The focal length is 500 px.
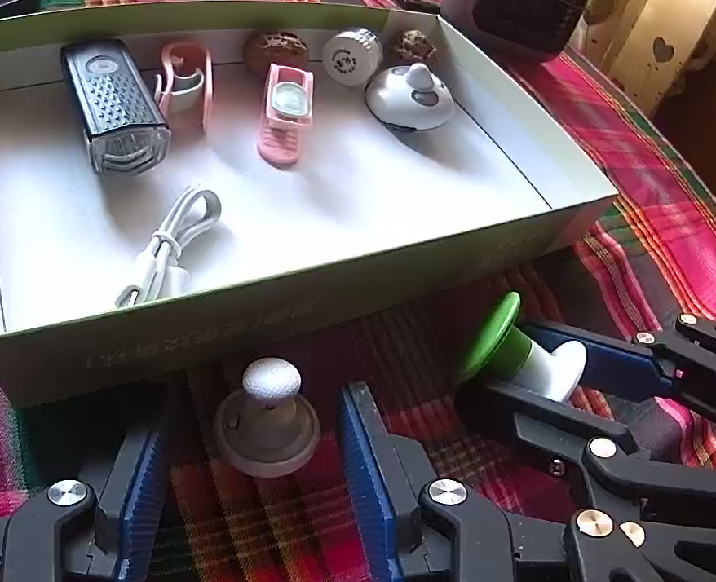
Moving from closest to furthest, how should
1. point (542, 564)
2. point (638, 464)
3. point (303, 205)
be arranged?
point (542, 564), point (638, 464), point (303, 205)

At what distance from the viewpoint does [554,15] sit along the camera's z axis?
1.053ft

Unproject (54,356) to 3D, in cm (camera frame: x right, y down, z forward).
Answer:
(-6.3, 1.5, 9.1)

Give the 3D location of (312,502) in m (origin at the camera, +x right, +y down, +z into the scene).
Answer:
(-0.010, 0.054, 0.121)

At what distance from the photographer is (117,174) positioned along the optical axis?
0.154m

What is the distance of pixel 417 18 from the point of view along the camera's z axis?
0.250m

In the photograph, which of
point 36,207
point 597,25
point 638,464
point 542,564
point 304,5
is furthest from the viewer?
point 597,25

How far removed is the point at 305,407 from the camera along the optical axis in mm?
120

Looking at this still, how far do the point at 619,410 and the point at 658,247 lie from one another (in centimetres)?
14.1

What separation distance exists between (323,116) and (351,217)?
60mm

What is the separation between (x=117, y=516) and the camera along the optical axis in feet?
0.228

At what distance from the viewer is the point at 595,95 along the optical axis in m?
0.395

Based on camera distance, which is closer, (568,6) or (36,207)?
(36,207)

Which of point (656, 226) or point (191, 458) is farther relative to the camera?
point (656, 226)

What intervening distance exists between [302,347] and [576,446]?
8.3 centimetres

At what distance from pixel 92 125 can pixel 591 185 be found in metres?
0.205

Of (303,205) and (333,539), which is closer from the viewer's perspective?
(333,539)

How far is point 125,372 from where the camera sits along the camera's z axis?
11.2 centimetres

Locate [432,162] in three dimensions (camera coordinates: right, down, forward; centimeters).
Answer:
(3.5, -5.7, 22.2)

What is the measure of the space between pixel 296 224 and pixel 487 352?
0.078 m

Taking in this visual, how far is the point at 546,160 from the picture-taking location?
0.229 meters

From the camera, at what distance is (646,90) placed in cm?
82.2

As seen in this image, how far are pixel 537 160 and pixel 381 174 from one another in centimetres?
8.8
